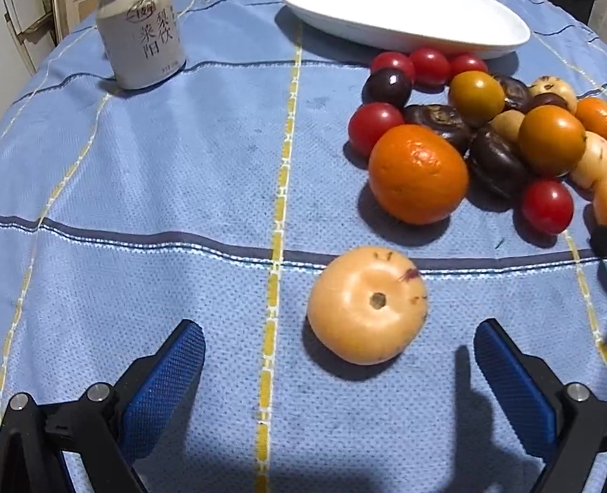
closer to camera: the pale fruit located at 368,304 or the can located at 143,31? pale fruit
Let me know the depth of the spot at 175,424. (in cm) 10.8
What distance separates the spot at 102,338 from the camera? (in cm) 12.5
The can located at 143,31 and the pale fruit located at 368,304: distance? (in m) 0.236
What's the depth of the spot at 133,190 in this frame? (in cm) 16.8
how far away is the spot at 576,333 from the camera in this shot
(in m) 0.112
